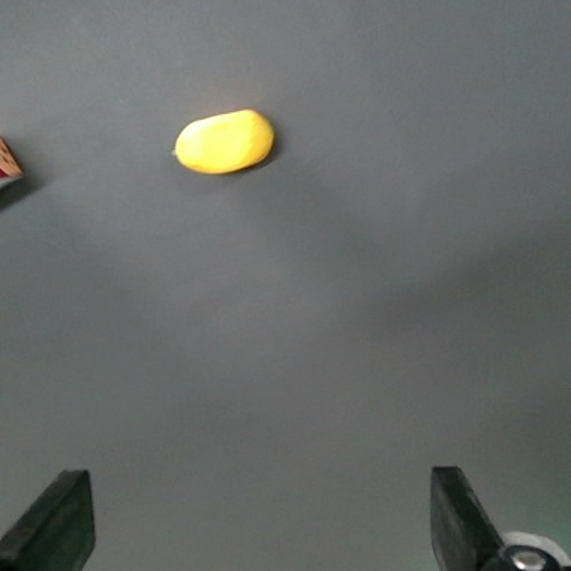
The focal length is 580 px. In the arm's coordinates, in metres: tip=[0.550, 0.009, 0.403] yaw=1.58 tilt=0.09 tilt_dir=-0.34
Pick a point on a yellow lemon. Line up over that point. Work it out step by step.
Yellow lemon: pixel (230, 141)
Spot straight below the gripper: (296, 234)
Error right in the picture: about -0.056 m
Error up in the picture: about 0.088 m
Picture right, in the arm's axes = (cos(yaw), sin(yaw)) = (cos(1.58), sin(1.58)) = (-0.009, 1.000)
Picture up, in the arm's axes = (-sin(yaw), cos(yaw)) = (-1.000, -0.009)
Move = error right * picture right + error up * picture up = -0.056 * (-0.009, 1.000) + 0.088 * (-1.000, -0.009) = (-0.087, -0.057) m
New position = tip + move = (0.550, 0.009) + (-0.087, -0.057) = (0.463, -0.048) m
Length of the move = sqrt((-0.087)^2 + (-0.057)^2) = 0.104 m
Lined up to begin with (within 0.02 m)? 0.104 >= 0.02, so no
